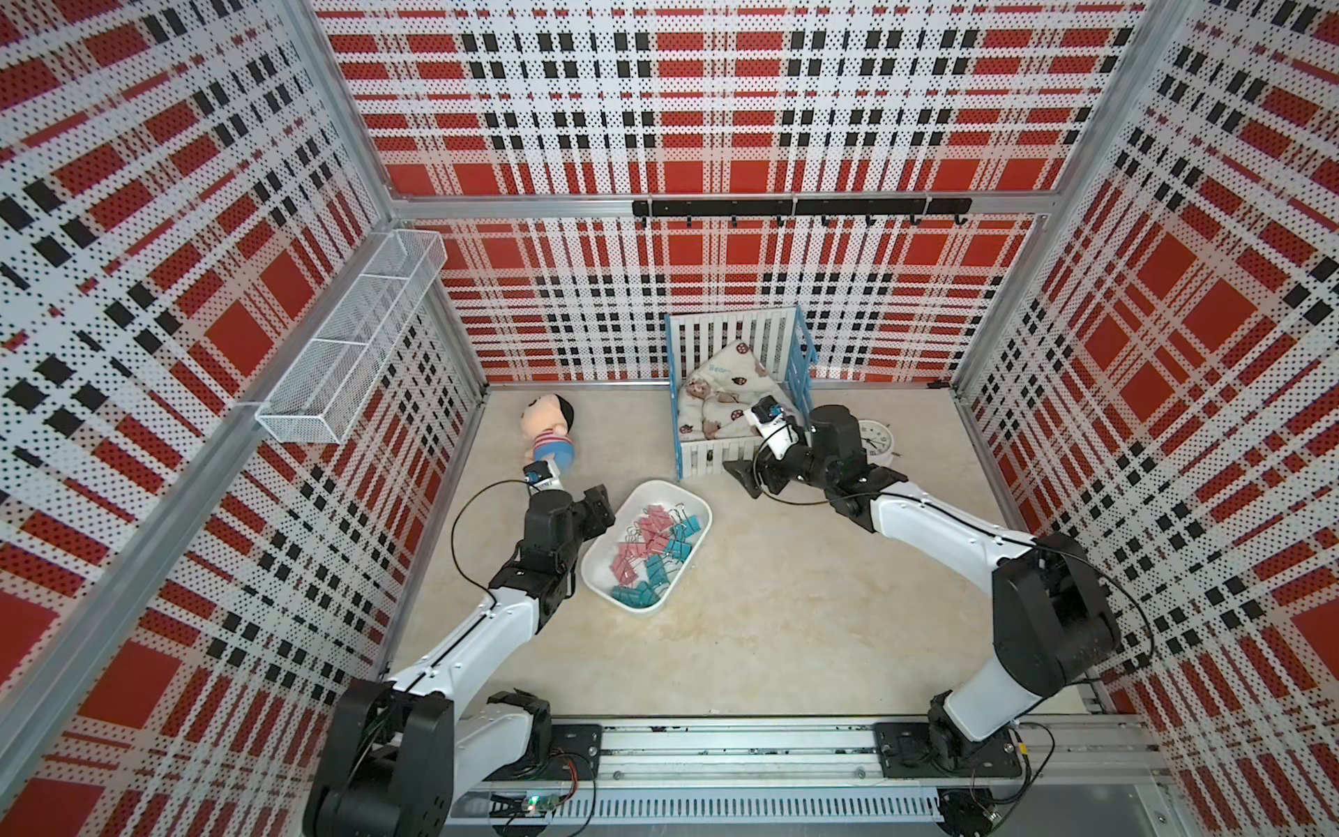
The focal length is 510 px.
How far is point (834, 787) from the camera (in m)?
0.73
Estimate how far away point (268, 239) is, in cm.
67.6
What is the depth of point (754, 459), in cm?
77.7
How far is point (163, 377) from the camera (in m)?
0.54
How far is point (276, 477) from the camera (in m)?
0.68
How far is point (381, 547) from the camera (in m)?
0.91
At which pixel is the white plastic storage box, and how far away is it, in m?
(639, 563), 0.935 m
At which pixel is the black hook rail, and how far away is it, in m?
(912, 208), 0.904 m
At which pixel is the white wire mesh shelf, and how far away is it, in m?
(316, 401), 0.694 m
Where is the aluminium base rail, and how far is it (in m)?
(608, 773), 0.734 m
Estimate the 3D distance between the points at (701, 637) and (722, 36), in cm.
92.6
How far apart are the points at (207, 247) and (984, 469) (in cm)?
131.0
